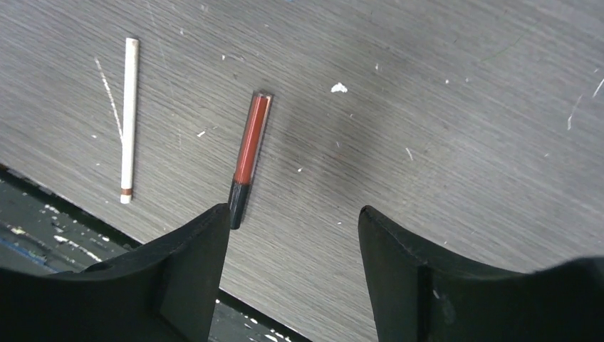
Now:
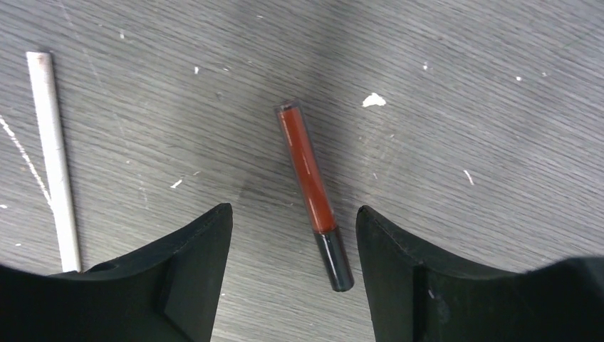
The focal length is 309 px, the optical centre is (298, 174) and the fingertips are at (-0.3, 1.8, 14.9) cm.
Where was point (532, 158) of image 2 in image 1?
[460, 145]
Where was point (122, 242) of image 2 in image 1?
[160, 172]
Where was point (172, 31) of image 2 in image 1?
[211, 31]
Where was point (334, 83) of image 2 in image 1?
[312, 73]
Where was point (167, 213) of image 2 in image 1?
[192, 154]
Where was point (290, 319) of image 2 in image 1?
[268, 252]
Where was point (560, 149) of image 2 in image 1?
[483, 140]
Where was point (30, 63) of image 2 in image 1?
[127, 45]
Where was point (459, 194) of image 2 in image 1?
[401, 166]
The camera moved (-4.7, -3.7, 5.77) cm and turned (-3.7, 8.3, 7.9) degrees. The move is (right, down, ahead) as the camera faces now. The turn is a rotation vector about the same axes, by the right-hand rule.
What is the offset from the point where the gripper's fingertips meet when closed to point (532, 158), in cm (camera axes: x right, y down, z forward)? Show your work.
Match in image 1: (460, 145)
Lens distortion: small
With the camera's turn undone = (460, 145) rotated by (3.7, -8.3, -7.9) degrees = (402, 109)
Parallax in x = 402 - 532 = -130 px
Pixels from centre = 402 - 298 = 104 px
Depth = (focal length × move right - pixels from centre × move ahead) / parallax = (309 × (-4.7) - 104 × 5.77) / (-130) = (-1452.3 - 600.08) / (-130) = -2052.38 / (-130) = 15.8 cm
Right of the camera = (x - centre x) × depth / focal length = (532 - 298) × 15.8 / 309 = 12.0 cm
Down from the camera = (y - centre y) × depth / focal length = (158 - 174) × 15.8 / 309 = -0.8 cm
Offset = (right, down, depth) - fingertips = (12.0, -0.8, 15.8) - (-0.3, 1.8, 14.9) = (12.3, -2.6, 0.9) cm
Between the fingers? no
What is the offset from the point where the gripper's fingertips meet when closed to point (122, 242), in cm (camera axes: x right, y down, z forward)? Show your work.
Match in image 1: (160, 172)
Lens distortion: small
With the camera's turn undone = (160, 172) rotated by (3.7, -8.3, -7.9) degrees = (102, 175)
Parallax in y = 175 - 242 = -67 px
Pixels from centre = 175 - 174 = 1 px
Depth = (focal length × move down - pixels from centre × move ahead) / parallax = (309 × (-3.7) - 1 × 5.77) / (-67) = (-1143.3 - 5.77) / (-67) = -1149.07 / (-67) = 17.2 cm
Right of the camera = (x - centre x) × depth / focal length = (122 - 298) × 17.2 / 309 = -9.8 cm
Down from the camera = (y - centre y) × depth / focal length = (242 - 174) × 17.2 / 309 = 3.8 cm
Offset = (right, down, depth) - fingertips = (-9.8, 3.8, 17.2) - (-0.3, 1.8, 14.9) = (-9.5, 2.0, 2.3) cm
Between the fingers? no
